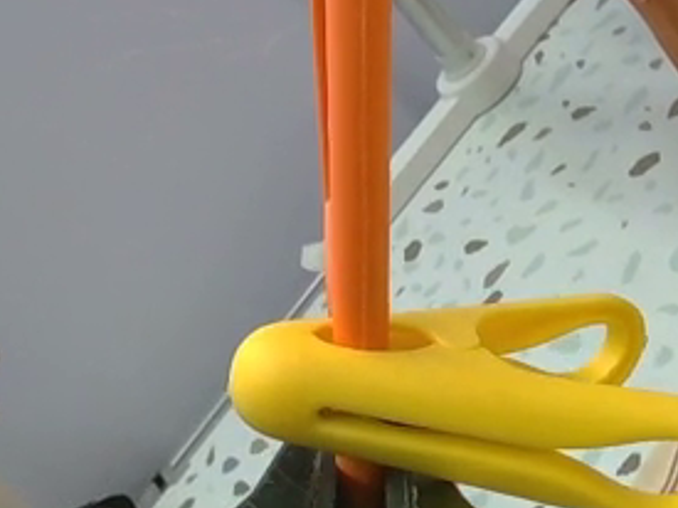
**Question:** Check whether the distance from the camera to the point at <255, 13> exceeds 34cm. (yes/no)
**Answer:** Yes.

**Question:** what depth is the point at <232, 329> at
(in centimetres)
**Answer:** It's about 77cm away.

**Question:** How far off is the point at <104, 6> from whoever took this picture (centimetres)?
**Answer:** 69cm or so.

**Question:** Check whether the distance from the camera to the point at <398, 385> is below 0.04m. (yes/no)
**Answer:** No.

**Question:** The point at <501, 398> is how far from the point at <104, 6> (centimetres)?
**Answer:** It's about 64cm.

